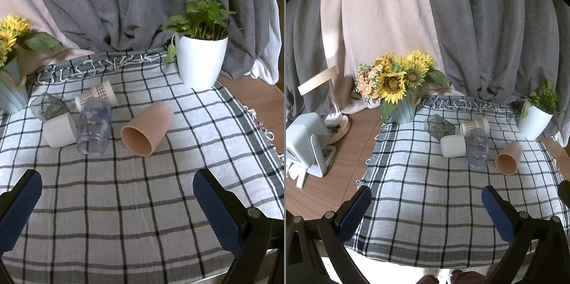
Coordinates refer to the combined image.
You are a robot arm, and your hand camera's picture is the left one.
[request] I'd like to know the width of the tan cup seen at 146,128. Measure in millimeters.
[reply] 67 mm, roughly.
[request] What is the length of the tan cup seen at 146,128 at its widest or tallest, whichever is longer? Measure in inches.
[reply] 4.8 in.
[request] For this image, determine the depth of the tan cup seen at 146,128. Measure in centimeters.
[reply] I'd estimate 35.3 cm.
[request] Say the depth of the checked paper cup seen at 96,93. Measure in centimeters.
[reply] Estimated at 46.3 cm.
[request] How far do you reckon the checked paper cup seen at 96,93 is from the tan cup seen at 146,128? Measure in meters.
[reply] Somewhere around 0.166 m.
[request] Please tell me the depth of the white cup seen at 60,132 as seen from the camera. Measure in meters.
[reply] Roughly 0.401 m from the viewpoint.
